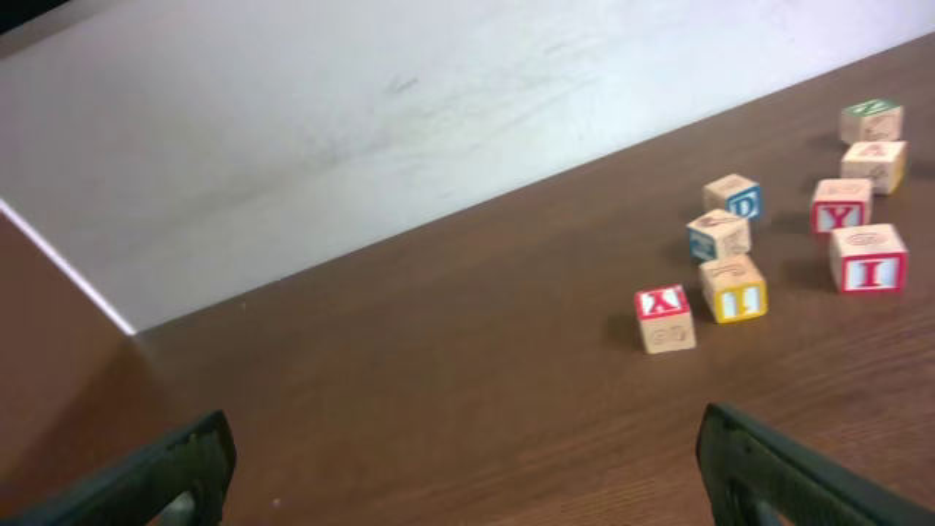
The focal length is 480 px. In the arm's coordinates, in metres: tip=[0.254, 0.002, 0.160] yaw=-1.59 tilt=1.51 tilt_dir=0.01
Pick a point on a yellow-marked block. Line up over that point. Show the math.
Yellow-marked block: pixel (732, 278)
Spot straight below the gripper: below the image
Error right in the image ≈ 0.130 m
Error up in the image ≈ 0.194 m
Image right, in the arm's axes = (cos(yaw), sin(yaw)) = (cos(-1.59), sin(-1.59)) = (-0.019, -1.000)
Image up, in the arm's axes = (-sin(yaw), cos(yaw)) = (1.000, -0.019)
Move = error right · image right + error up · image up = 0.130 · (-0.019, -1.000) + 0.194 · (1.000, -0.019) = (0.192, -0.134) m
Goal = tip + move = (0.254, 0.002) + (0.192, -0.134) = (0.446, -0.132) m
Length of the move = √(0.192² + (-0.134)²) = 0.234 m
Already lined up (within 0.02 m)? 0.234 ≥ 0.02, so no
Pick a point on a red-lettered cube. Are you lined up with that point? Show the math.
Red-lettered cube: pixel (663, 311)
Spot straight below the gripper: below the image
Error right in the image ≈ 0.082 m
Error up in the image ≈ 0.181 m
Image right, in the arm's axes = (cos(yaw), sin(yaw)) = (cos(-1.59), sin(-1.59)) = (-0.019, -1.000)
Image up, in the arm's axes = (-sin(yaw), cos(yaw)) = (1.000, -0.019)
Move = error right · image right + error up · image up = 0.082 · (-0.019, -1.000) + 0.181 · (1.000, -0.019) = (0.179, -0.085) m
Goal = tip + move = (0.254, 0.002) + (0.179, -0.085) = (0.433, -0.083) m
Length of the move = √(0.179² + (-0.085)²) = 0.198 m
Lined up (within 0.02 m)? 0.198 ≥ 0.02, so no
